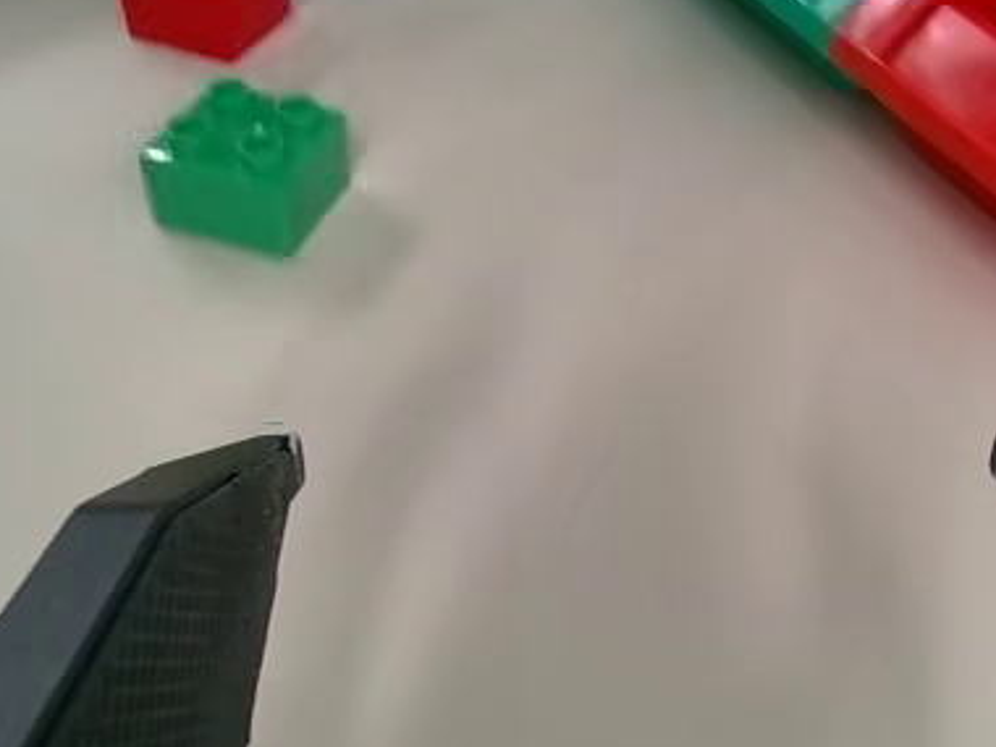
Verify: width of the green block at column 247, row 166 > 90 mm? Answer in JSON. Answer: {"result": false}
please estimate depth for the green block at column 247, row 166
Report lengths in millimetres. Answer in JSON. Answer: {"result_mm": 207}
